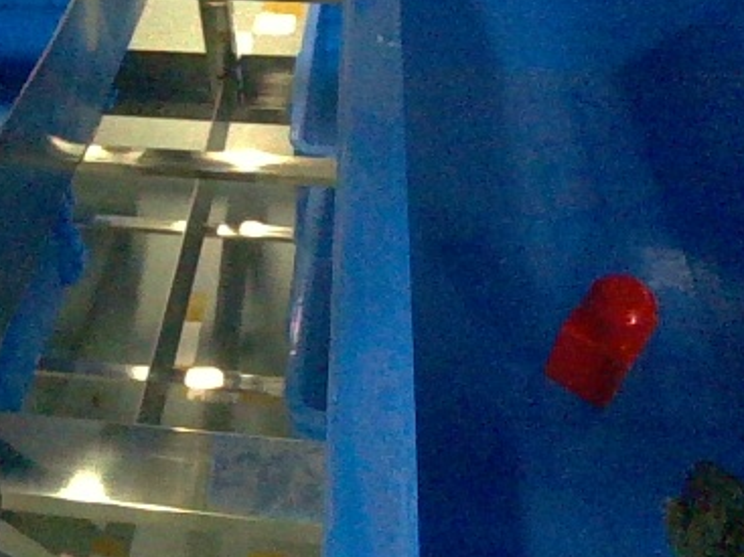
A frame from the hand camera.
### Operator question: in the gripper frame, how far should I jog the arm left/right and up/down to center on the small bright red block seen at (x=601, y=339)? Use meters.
Right by 0.126m, then down by 0.111m

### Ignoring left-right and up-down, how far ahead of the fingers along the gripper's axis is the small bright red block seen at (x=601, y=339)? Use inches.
Around 8.0in

